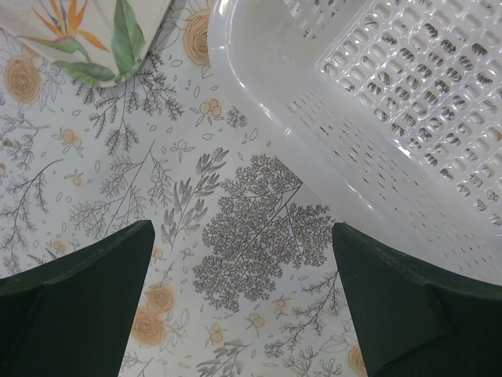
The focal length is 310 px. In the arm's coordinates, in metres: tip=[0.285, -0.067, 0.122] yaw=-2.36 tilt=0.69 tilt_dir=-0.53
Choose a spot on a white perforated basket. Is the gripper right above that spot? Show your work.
White perforated basket: at (375, 96)
Going straight down, the gripper lands at: (270, 186)
Offset right in the picture ≈ 0.075 m
Offset up in the picture ≈ 0.070 m
Picture right, in the arm's axes = (cos(yaw), sin(yaw)) = (cos(-2.36), sin(-2.36)) = (-0.710, -0.704)
Picture up, in the arm's axes = (-sin(yaw), cos(yaw)) = (0.704, -0.710)
Move = offset right × picture right + offset up × picture up = 0.075 × (-0.710, -0.704) + 0.070 × (0.704, -0.710) = (-0.004, -0.102) m
Target = tip + move = (0.285, -0.067) + (-0.004, -0.102) = (0.281, -0.169) m
Distance to move = √((-0.004)² + (-0.102)²) = 0.102 m
Lined up (within 0.02 m)? 0.102 ≥ 0.02, so no
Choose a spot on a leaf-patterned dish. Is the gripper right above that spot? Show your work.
Leaf-patterned dish: at (96, 39)
Going straight down, the gripper lands at: (270, 186)
Offset right in the picture ≈ -0.145 m
Offset up in the picture ≈ 0.118 m
Picture right, in the arm's axes = (cos(yaw), sin(yaw)) = (cos(-2.36), sin(-2.36)) = (-0.710, -0.704)
Picture up, in the arm's axes = (-sin(yaw), cos(yaw)) = (0.704, -0.710)
Move = offset right × picture right + offset up × picture up = -0.145 × (-0.710, -0.704) + 0.118 × (0.704, -0.710) = (0.186, 0.018) m
Target = tip + move = (0.285, -0.067) + (0.186, 0.018) = (0.471, -0.049) m
Distance to move = √(0.186² + 0.018²) = 0.187 m
Lined up (within 0.02 m)? 0.187 ≥ 0.02, so no
